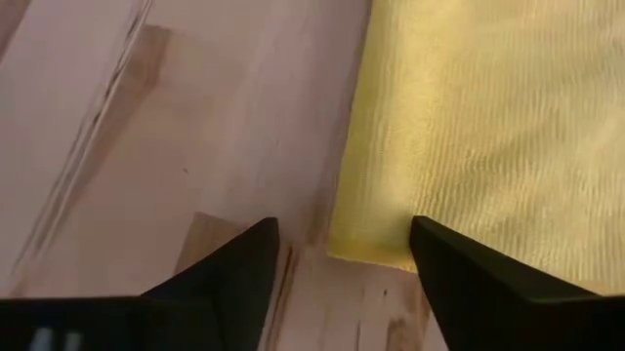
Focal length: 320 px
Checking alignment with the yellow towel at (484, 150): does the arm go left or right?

right

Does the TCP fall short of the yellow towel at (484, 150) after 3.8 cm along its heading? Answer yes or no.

no

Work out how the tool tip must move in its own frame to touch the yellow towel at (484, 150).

5.1 cm to the right, 2.4 cm up, 1.6 cm forward

